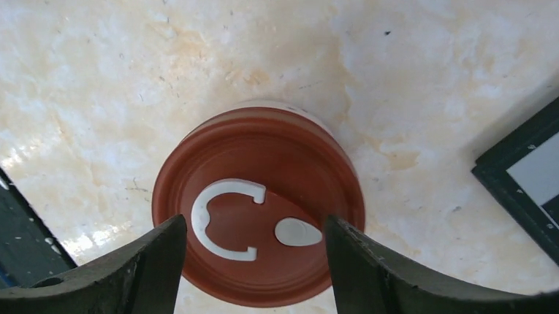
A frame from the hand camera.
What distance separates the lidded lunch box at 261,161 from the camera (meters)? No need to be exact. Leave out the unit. 0.16
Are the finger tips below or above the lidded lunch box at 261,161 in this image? below
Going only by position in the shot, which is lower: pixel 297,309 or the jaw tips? pixel 297,309
